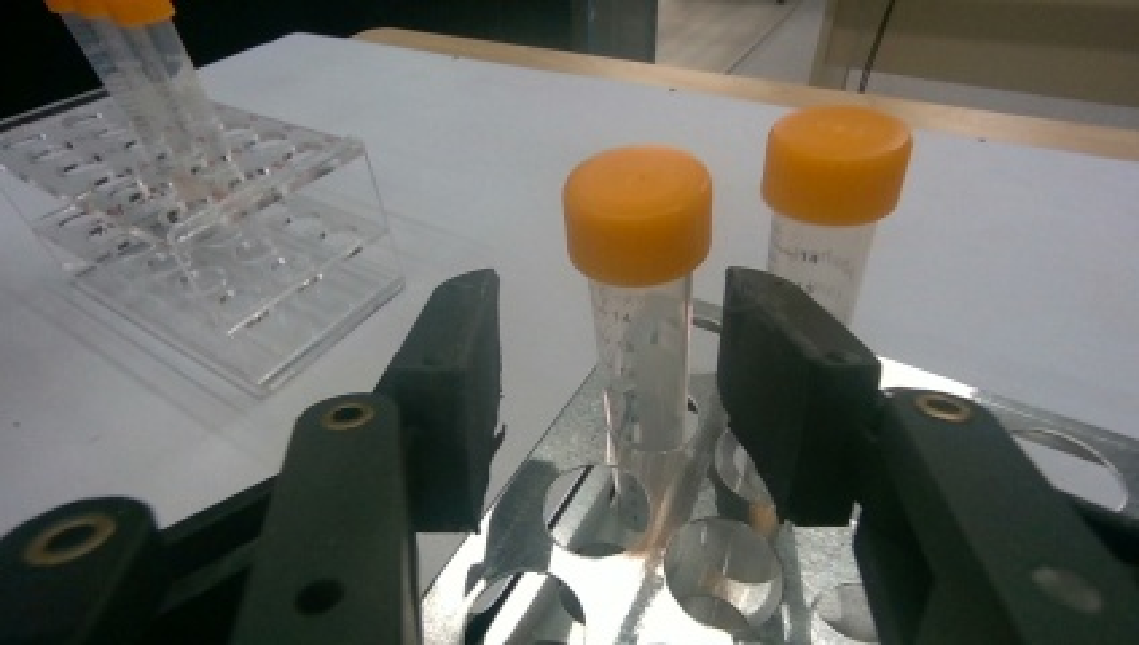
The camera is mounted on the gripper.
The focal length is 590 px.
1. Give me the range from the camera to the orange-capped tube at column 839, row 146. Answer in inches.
3.4 in
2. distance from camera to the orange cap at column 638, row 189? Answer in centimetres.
7.9 cm
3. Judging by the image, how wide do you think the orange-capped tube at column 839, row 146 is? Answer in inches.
0.7 in
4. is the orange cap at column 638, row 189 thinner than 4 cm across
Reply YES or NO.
YES
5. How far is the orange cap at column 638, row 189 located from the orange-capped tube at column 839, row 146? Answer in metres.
0.033 m
